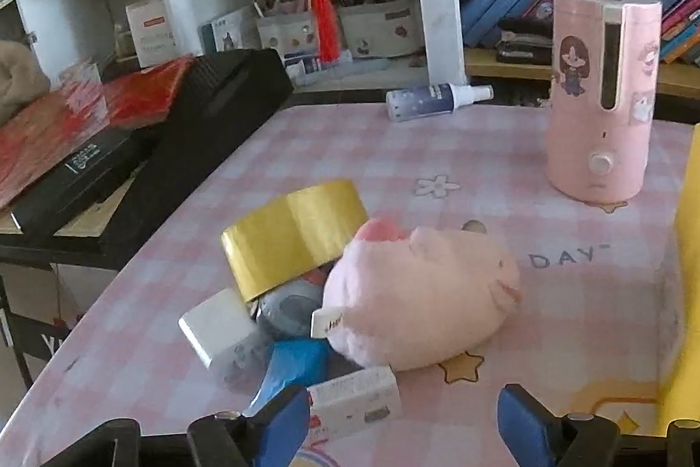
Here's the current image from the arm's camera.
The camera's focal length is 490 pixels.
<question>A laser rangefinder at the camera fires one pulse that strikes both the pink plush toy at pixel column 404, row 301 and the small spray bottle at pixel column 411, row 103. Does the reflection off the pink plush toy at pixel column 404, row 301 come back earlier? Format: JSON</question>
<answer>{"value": "yes"}</answer>
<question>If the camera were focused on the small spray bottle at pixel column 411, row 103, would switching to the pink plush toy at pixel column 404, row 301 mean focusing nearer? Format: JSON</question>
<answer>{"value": "yes"}</answer>
